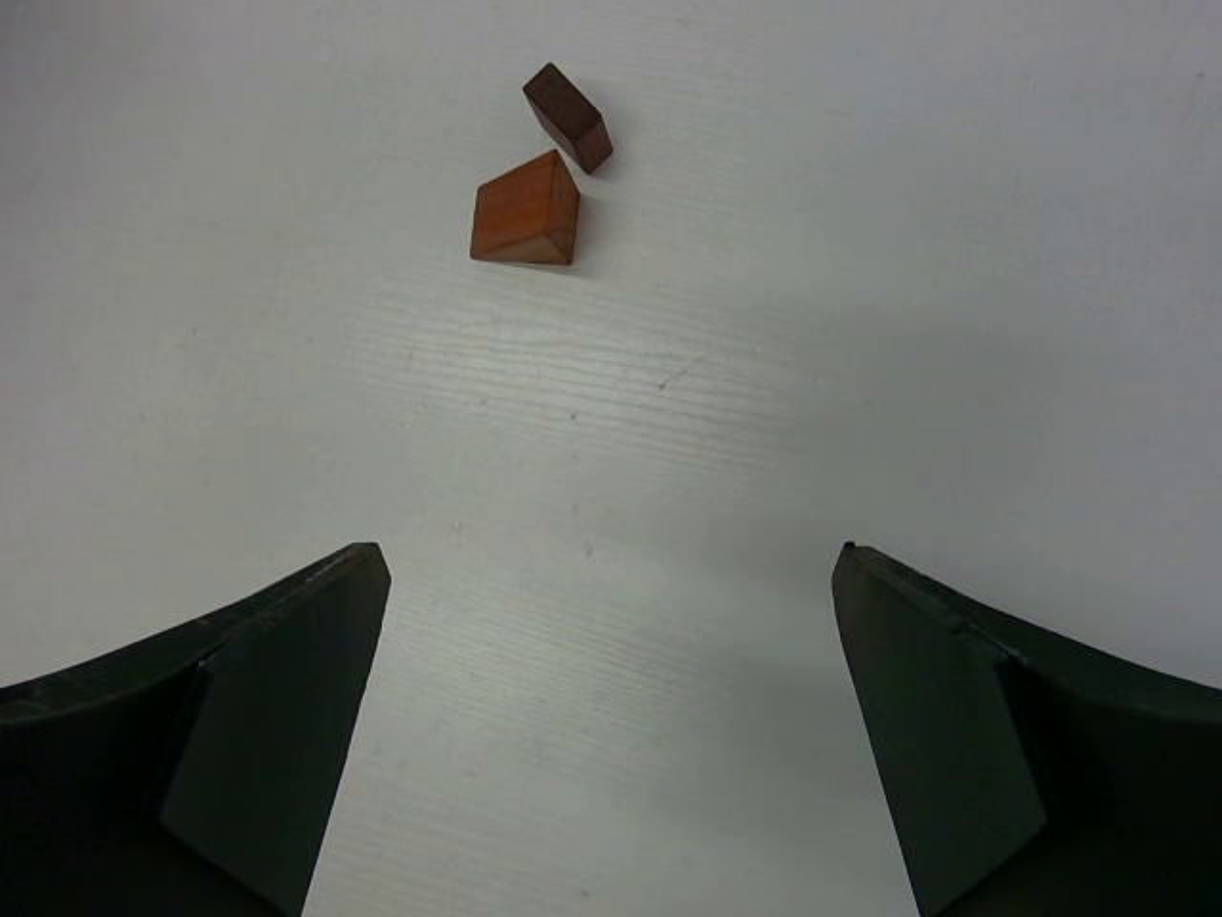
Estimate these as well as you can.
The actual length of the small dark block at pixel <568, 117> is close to 38 mm.
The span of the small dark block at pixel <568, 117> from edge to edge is 20 mm.
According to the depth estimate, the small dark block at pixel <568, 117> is 263 mm from the camera.
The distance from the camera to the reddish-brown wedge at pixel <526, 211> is 264 mm.
